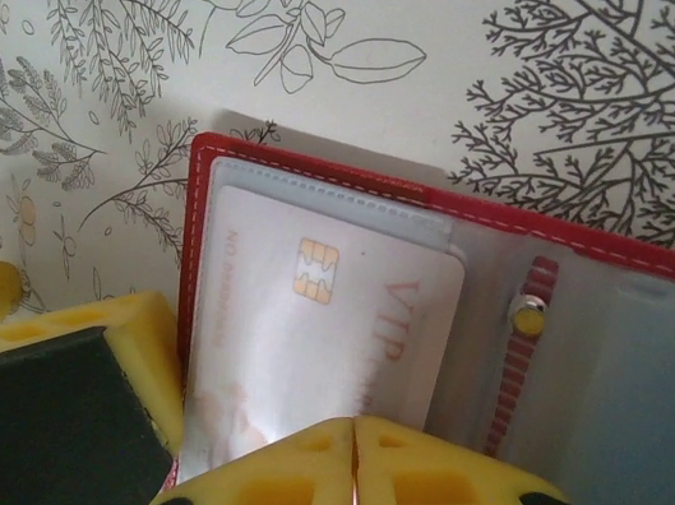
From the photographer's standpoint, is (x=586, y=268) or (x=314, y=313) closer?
(x=586, y=268)

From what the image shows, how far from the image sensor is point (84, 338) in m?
0.093

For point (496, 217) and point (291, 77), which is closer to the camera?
point (496, 217)

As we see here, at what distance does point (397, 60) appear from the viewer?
0.300 ft

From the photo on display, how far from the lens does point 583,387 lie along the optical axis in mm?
76

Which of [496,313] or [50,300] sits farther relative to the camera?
[50,300]

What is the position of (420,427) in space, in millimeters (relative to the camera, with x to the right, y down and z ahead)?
(15, 32, 91)

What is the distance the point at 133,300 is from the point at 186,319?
1.3 cm

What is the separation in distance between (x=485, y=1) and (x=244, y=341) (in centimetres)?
8.0

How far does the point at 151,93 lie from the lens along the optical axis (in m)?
0.132

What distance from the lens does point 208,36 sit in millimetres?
118

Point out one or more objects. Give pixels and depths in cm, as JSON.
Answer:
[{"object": "pale pink credit card", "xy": [319, 327], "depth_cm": 9.8}, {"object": "red card holder", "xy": [319, 168], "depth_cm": 10.0}]

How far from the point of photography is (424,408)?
89 millimetres

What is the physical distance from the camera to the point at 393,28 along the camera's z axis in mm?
91

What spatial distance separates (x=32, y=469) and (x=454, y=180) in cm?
8.8

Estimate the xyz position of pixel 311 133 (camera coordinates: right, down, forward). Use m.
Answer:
(-0.005, -0.025, 0.104)

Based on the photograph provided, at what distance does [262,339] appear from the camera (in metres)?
0.106
